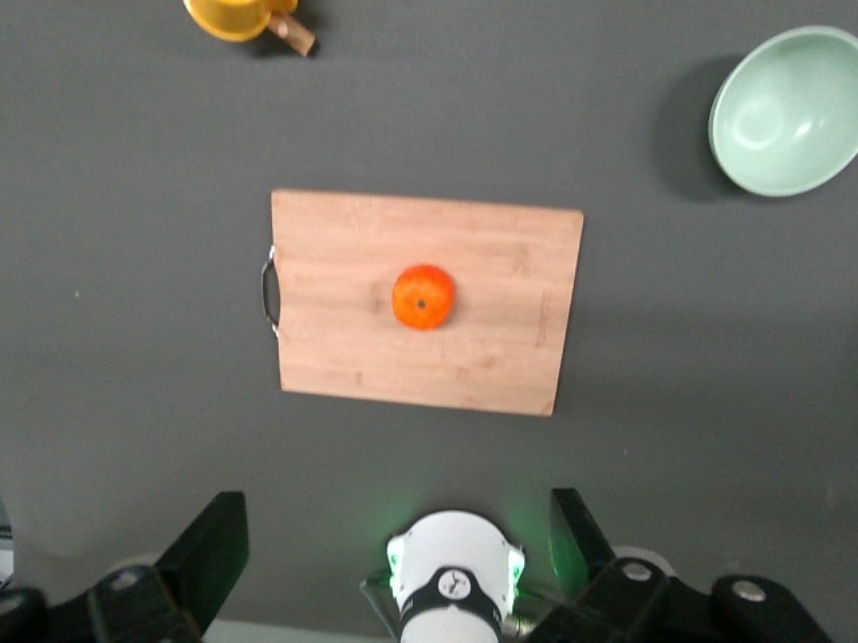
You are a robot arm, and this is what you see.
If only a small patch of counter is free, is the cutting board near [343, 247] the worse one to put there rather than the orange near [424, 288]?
Yes
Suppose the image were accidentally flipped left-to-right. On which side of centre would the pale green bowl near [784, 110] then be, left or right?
Left
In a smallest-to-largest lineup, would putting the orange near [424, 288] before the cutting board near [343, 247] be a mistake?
No
